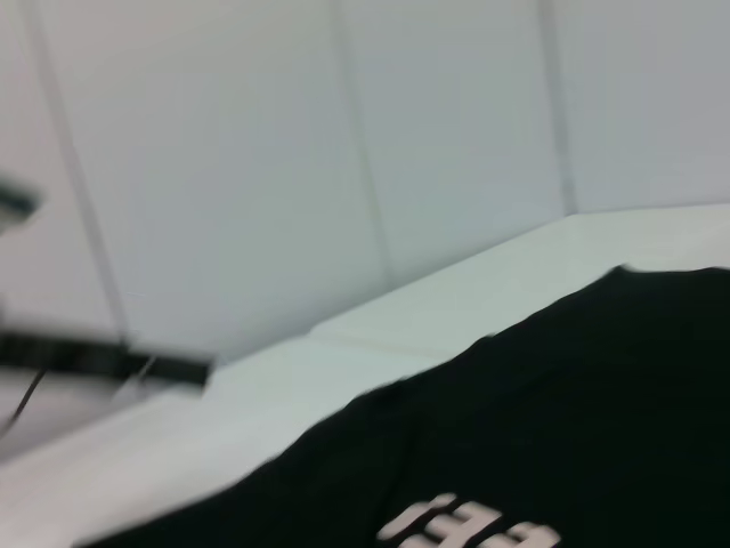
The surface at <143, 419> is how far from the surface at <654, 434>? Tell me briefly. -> Approximately 21 inches.
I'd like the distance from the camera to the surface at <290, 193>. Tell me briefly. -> It's roughly 38 inches from the lens.
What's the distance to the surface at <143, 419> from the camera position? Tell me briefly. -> Around 30 inches.
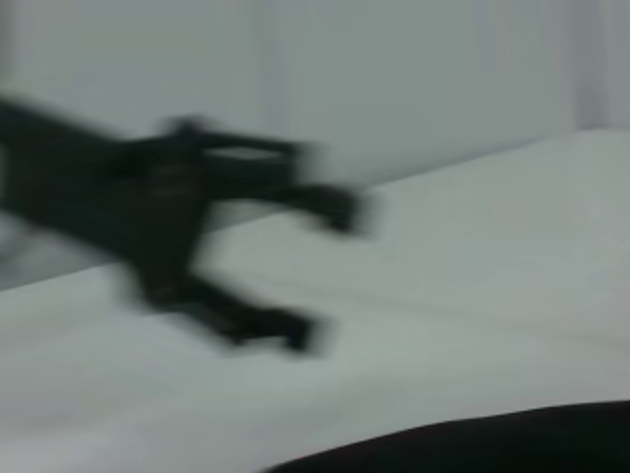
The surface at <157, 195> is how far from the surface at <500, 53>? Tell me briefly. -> Approximately 31 inches.
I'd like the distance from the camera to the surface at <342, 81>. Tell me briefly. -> It's roughly 43 inches from the lens.
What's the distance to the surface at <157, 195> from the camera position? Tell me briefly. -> Around 19 inches.
